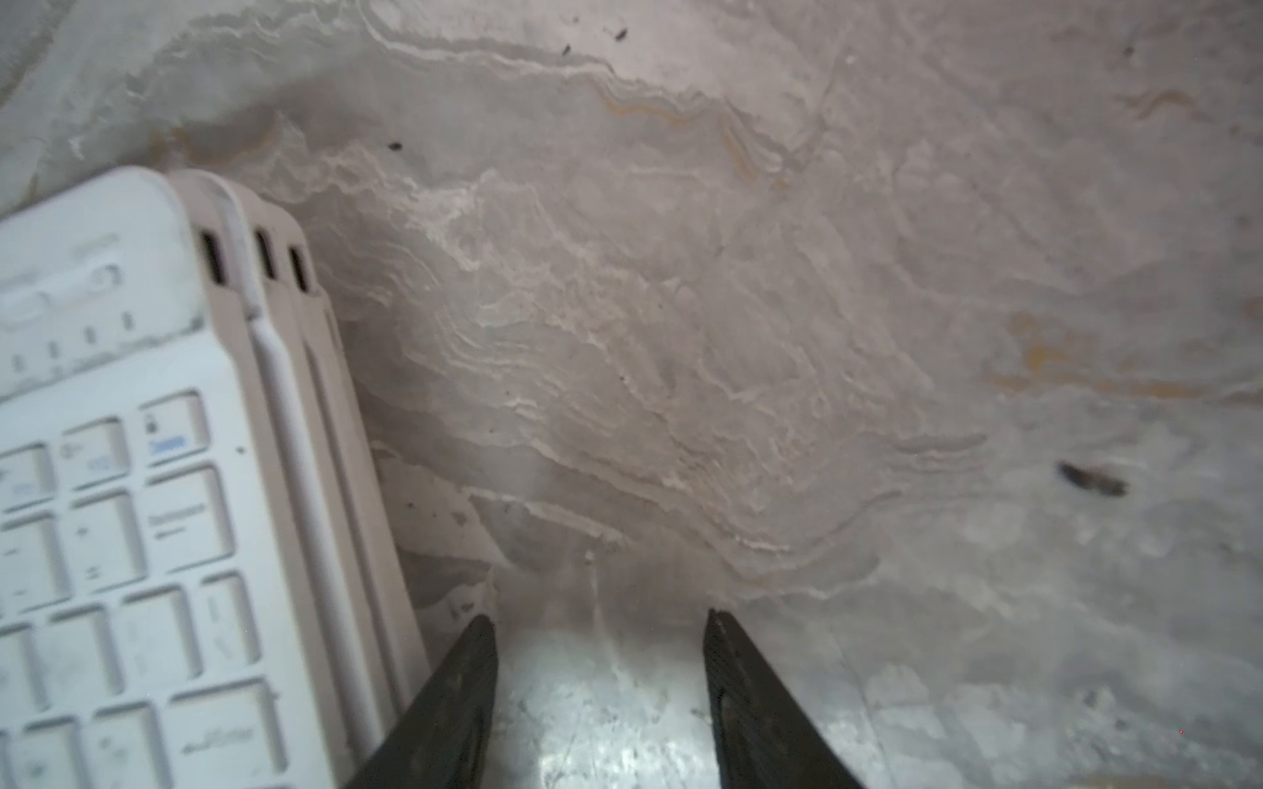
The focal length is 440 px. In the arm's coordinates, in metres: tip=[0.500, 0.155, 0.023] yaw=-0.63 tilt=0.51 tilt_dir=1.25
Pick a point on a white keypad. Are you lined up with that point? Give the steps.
White keypad: pixel (181, 505)
Where the gripper would land: (614, 623)
Offset right in the picture ≈ -0.074 m
Offset up in the picture ≈ 0.030 m
Picture right, in the arm's axes = (cos(yaw), sin(yaw)) = (cos(-0.63), sin(-0.63)) = (0.808, -0.589)
Picture up, in the arm's axes = (-sin(yaw), cos(yaw)) = (0.589, 0.808)
Move = offset right · picture right + offset up · picture up = -0.074 · (0.808, -0.589) + 0.030 · (0.589, 0.808) = (-0.042, 0.068) m
Target = tip + move = (0.500, 0.155) + (-0.042, 0.068) = (0.458, 0.223) m
Length of the move = √((-0.042)² + 0.068²) = 0.080 m
Lined up (within 0.02 m)? 0.080 ≥ 0.02, so no
